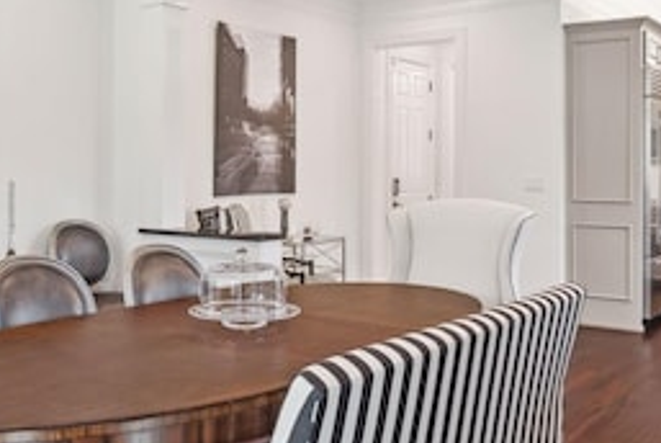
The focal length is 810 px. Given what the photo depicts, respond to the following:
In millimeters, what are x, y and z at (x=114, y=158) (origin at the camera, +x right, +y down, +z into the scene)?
(-1318, -390, 4888)

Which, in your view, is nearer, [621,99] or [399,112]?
[621,99]

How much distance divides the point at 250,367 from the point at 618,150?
466cm

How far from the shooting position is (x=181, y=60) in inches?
189

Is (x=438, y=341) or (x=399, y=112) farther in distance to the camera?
(x=399, y=112)

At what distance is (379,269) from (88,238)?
124 inches

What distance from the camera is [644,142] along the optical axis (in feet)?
19.4

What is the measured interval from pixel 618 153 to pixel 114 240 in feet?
11.9

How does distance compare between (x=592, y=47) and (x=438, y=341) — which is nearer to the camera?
(x=438, y=341)

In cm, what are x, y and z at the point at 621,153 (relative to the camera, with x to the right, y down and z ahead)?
(211, -51, 599)

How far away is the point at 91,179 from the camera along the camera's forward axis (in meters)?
4.76

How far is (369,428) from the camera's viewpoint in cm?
160

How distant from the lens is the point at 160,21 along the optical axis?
467 cm

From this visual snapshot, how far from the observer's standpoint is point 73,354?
2166 millimetres

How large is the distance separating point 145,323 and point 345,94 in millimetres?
4661

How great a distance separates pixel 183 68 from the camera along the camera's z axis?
5.06 metres

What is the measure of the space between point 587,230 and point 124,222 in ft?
11.3

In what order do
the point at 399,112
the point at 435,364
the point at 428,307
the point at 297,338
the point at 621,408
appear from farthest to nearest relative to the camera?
the point at 399,112 > the point at 621,408 > the point at 428,307 > the point at 297,338 > the point at 435,364

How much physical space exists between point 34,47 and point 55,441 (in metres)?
3.36

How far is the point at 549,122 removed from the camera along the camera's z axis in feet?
20.1

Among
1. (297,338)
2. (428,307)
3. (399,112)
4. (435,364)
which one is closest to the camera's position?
(435,364)

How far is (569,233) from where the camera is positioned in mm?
6227

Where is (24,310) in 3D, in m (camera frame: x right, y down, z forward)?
(-1.02, 0.29, 2.69)
